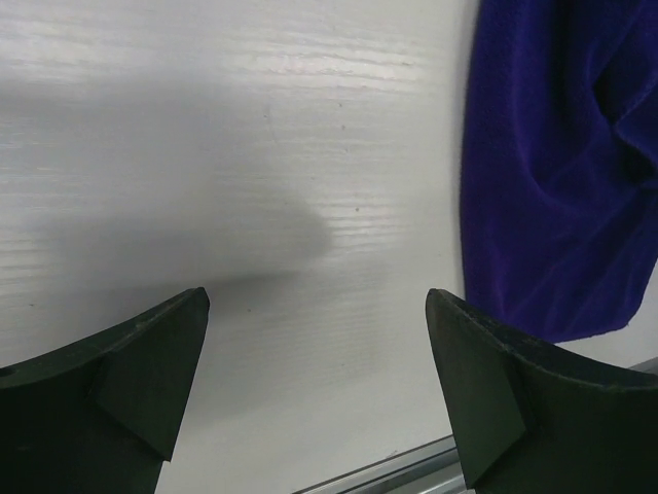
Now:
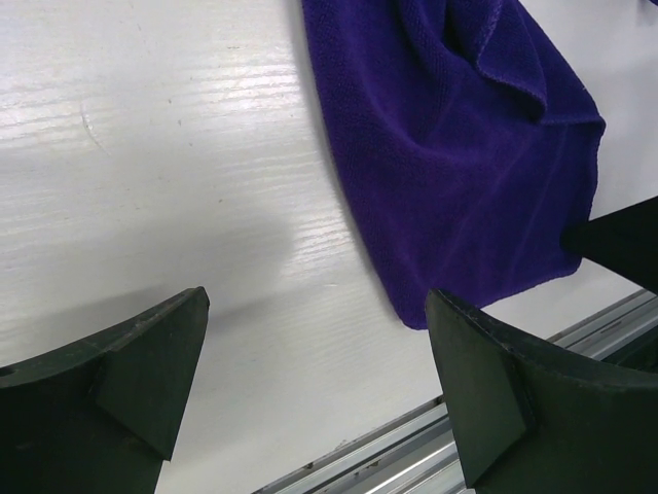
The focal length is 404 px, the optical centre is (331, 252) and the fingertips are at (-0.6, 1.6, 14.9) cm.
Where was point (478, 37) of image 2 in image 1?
[629, 100]
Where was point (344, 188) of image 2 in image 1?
[461, 217]
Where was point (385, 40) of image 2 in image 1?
[541, 86]
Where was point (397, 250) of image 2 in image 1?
[494, 285]
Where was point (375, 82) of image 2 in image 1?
[522, 125]
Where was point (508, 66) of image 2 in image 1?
[639, 132]
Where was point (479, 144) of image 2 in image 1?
[587, 197]
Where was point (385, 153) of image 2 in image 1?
[514, 193]
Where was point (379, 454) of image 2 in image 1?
[411, 466]
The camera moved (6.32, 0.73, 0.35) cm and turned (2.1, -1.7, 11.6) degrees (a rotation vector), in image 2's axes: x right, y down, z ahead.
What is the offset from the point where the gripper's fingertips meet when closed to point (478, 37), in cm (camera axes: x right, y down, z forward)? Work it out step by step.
Match in image 1: (629, 100)
Lens distortion: small
With the camera's turn undone = (629, 100) rotated by (-2.1, 1.7, -11.6) degrees = (607, 56)
Shift in x = 607 − 478 = 129 px
Pixels from centre = 607 − 331 = 276 px
Depth = (focal length × move right − pixels from centre × move ahead) / shift = (404 × 6.32 − 276 × 0.35) / 129 = (2553.28 − 96.6) / 129 = 2456.68 / 129 = 19.0 cm
Right of the camera = (x − centre x) × depth / focal length = (478 − 331) × 19.0 / 404 = 6.9 cm
Down from the camera = (y − centre y) × depth / focal length = (37 − 252) × 19.0 / 404 = -10.1 cm
From the fingertips = (right, down, depth) − fingertips = (6.9, -10.1, 19.0) − (-0.6, 1.6, 14.9) = (7.5, -11.7, 4.1) cm
Between the fingers? no
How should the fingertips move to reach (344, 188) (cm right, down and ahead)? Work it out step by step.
Match in image 1: (461, 217)
Lens distortion: small
With the camera's turn undone = (461, 217) rotated by (-2.1, 1.7, -11.6) degrees = (465, 205)
Shift in x = 465 − 344 = 121 px
Pixels from centre = 465 − 331 = 134 px
Depth = (focal length × move right − pixels from centre × move ahead) / shift = (404 × 6.32 − 134 × 0.35) / 121 = (2553.28 − 46.9) / 121 = 2506.38 / 121 = 20.7 cm
Right of the camera = (x − centre x) × depth / focal length = (344 − 331) × 20.7 / 404 = 0.7 cm
Down from the camera = (y − centre y) × depth / focal length = (188 − 252) × 20.7 / 404 = -3.3 cm
From the fingertips = (right, down, depth) − fingertips = (0.7, -3.3, 20.7) − (-0.6, 1.6, 14.9) = (1.3, -4.9, 5.8) cm
Between the fingers? no
